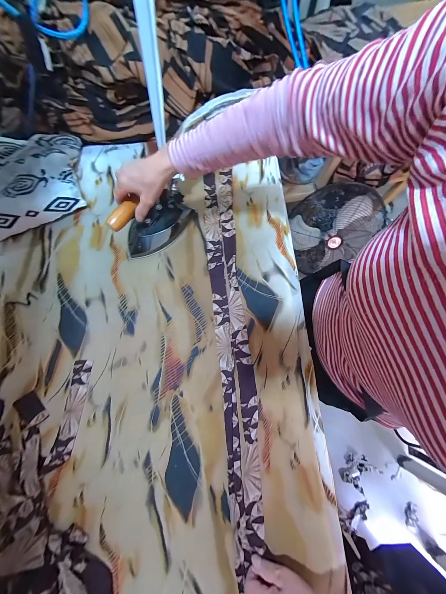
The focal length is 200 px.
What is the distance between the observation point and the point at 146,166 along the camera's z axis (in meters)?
0.353

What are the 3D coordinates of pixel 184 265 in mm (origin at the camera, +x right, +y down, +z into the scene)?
(-95, -77, 500)

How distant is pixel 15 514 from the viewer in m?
0.368

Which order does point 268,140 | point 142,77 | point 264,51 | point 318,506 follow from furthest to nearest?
point 264,51, point 142,77, point 318,506, point 268,140

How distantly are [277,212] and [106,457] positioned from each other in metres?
0.668

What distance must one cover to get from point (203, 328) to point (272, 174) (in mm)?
452

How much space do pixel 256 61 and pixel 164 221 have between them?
0.574 meters

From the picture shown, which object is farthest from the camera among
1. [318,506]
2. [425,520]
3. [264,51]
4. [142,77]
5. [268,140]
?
[425,520]

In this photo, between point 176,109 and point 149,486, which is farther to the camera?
point 176,109

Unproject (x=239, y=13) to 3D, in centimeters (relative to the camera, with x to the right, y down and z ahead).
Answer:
(4.7, -80.7, 57.6)

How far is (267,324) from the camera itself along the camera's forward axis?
45.3cm

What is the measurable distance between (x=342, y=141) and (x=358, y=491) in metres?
1.581

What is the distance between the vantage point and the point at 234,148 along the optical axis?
1.025ft

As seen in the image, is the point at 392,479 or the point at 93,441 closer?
the point at 93,441

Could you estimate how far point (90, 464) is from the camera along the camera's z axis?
395mm

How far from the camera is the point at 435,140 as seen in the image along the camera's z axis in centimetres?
16.8

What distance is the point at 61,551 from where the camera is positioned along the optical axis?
0.339m

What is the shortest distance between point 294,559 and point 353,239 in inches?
46.98

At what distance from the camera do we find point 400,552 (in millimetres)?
562

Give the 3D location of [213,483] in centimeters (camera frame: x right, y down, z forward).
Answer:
(-1.8, 34.6, 37.6)

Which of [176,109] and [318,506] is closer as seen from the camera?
[318,506]

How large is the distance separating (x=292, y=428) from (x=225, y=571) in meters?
0.278

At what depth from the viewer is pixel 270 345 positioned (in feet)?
1.423
